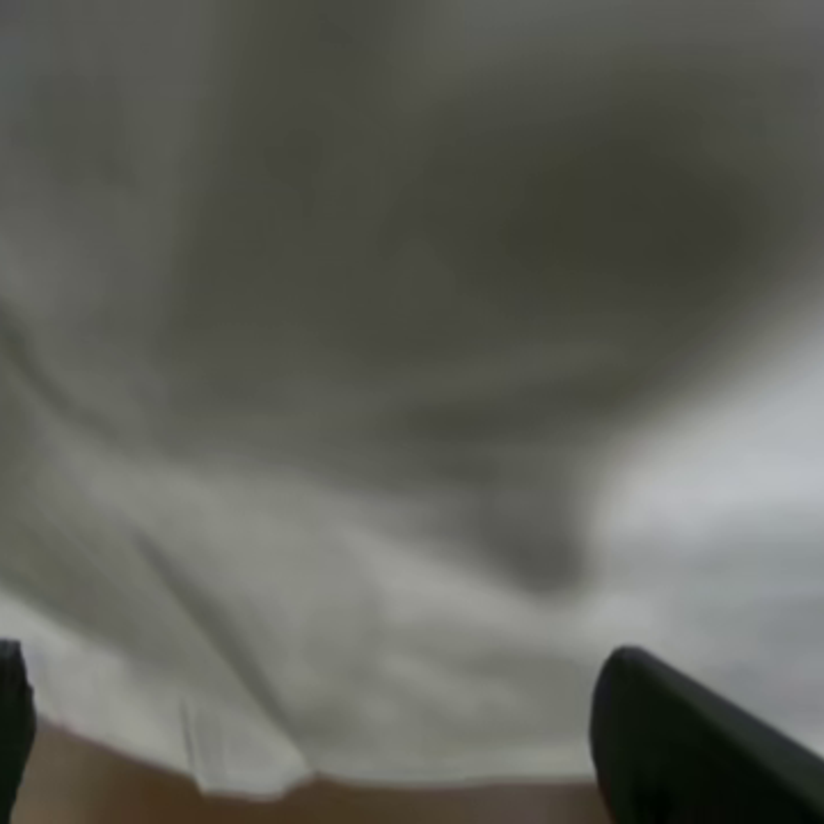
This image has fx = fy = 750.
The TCP must translate sideways to align with the white cloth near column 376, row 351, by 0.9cm to the right.
Moving straight along its axis, the tool tip reaches the level of the white cloth after 2.8cm.
For the arm to point straight at the white cloth, its up/down shift in the gripper's own frame is 3.5cm up.
